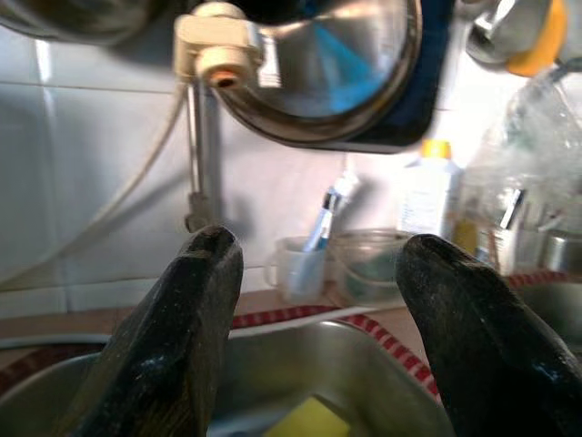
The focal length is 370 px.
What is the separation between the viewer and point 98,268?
456mm

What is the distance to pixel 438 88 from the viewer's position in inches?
20.48

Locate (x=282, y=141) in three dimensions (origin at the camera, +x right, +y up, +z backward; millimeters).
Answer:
(-16, 101, -482)

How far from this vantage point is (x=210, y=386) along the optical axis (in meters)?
0.073

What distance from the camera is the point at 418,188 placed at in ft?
1.707

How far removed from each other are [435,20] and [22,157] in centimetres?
53.3

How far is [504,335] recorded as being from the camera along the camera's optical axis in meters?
0.062

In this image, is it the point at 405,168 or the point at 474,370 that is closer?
the point at 474,370

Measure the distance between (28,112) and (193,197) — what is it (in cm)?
20.1

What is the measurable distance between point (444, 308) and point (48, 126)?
0.465 m

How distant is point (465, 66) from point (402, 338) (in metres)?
0.439

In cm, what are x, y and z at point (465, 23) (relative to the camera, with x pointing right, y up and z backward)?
(26.4, 30.1, -56.0)

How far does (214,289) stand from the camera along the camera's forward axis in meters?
0.074

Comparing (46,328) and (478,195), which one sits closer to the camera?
(46,328)

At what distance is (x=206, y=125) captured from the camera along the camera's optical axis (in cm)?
46.2

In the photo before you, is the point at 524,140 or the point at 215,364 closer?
the point at 215,364

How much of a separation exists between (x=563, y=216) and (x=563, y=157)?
17.4 cm

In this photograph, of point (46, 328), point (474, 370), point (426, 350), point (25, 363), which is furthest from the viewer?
point (46, 328)

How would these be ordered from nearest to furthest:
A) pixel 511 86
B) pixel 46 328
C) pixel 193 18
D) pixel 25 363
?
pixel 193 18, pixel 25 363, pixel 46 328, pixel 511 86

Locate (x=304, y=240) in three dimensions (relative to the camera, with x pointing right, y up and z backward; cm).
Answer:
(1.4, -3.3, -53.2)

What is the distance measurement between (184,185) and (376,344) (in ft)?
1.022

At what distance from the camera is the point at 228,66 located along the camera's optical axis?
0.267 metres

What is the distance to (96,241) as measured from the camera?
448 millimetres
